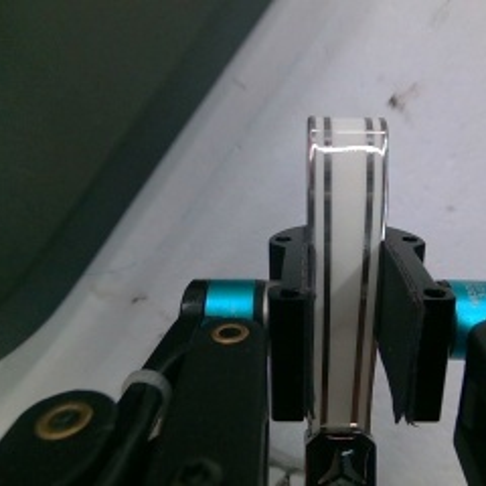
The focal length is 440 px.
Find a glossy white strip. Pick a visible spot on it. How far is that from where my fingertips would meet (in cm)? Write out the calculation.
Where the fingertips would meet: pixel (340, 267), depth ≈ 11.2 cm
Glossy white strip: pixel (345, 138), depth ≈ 8.8 cm
Ahead = object depth − fingertip depth = 8.8 − 11.2 = -2.4 cm
Right of the fingertips ≈ -0.1 cm
Down from the fingertips ≈ -2.7 cm
Straight-line distance = √(ahead² + right² + down²) = √((-2.4)² + (-0.1)² + (-2.7)²) = 3.6 cm
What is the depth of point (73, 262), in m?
0.140
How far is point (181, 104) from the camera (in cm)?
14.8
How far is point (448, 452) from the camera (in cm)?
14.1
